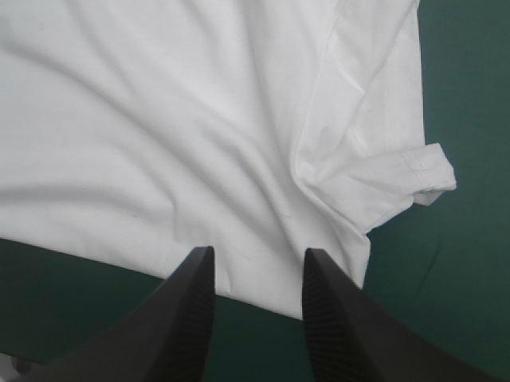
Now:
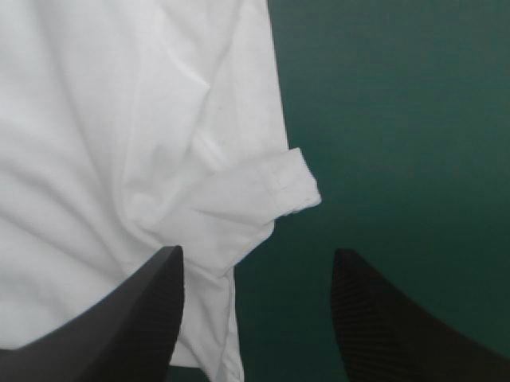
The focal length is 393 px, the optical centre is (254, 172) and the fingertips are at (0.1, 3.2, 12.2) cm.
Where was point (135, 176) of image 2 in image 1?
[306, 146]
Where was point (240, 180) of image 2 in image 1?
[387, 159]
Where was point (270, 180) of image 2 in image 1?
[413, 162]
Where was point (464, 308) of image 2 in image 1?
out of view
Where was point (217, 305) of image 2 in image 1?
[358, 257]
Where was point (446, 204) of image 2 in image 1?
out of view
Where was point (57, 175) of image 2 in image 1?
[245, 144]
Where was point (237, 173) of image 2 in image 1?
[385, 155]
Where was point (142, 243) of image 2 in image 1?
[305, 197]
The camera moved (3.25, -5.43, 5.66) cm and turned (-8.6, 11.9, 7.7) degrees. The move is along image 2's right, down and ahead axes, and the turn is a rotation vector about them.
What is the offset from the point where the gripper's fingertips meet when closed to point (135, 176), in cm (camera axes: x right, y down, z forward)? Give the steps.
Same point in image 1: (306, 146)
Lens distortion: small
Without the rotation = (306, 146) rotated by (8.6, -11.9, -7.7) degrees = (216, 85)
Parallax in y = 85 − 176 = -91 px
Pixels from centre = 85 − 172 = -87 px
Depth = (focal length × move down − pixels from centre × move ahead) ÷ parallax = (393 × (-5.43) − (-87) × 5.66) ÷ (-91) = (-2133.99 − (-492.42)) ÷ (-91) = -1641.57 ÷ (-91) = 18.0 cm
Right of the camera = (x − centre x) × depth ÷ focal length = (135 − 254) × 18.0 ÷ 393 = -5.5 cm
Down from the camera = (y − centre y) × depth ÷ focal length = (176 − 172) × 18.0 ÷ 393 = 0.2 cm
From the fingertips = (right, down, depth) − fingertips = (-5.5, 0.2, 18.0) − (0.1, 3.2, 12.2) = (-5.6, -3.0, 5.8) cm
Between the fingers? no
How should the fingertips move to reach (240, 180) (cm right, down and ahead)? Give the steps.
Same point in image 1: (387, 159)
Lens distortion: small
Without the rotation = (387, 159) rotated by (8.6, -11.9, -7.7) degrees = (296, 89)
Parallax in y = 89 − 180 = -91 px
Pixels from centre = 89 − 172 = -83 px
Depth = (focal length × move down − pixels from centre × move ahead) ÷ parallax = (393 × (-5.43) − (-83) × 5.66) ÷ (-91) = (-2133.99 − (-469.78)) ÷ (-91) = -1664.21 ÷ (-91) = 18.3 cm
Right of the camera = (x − centre x) × depth ÷ focal length = (240 − 254) × 18.3 ÷ 393 = -0.7 cm
Down from the camera = (y − centre y) × depth ÷ focal length = (180 − 172) × 18.3 ÷ 393 = 0.4 cm
From the fingertips = (right, down, depth) − fingertips = (-0.7, 0.4, 18.3) − (0.1, 3.2, 12.2) = (-0.8, -2.8, 6.1) cm
Between the fingers? no
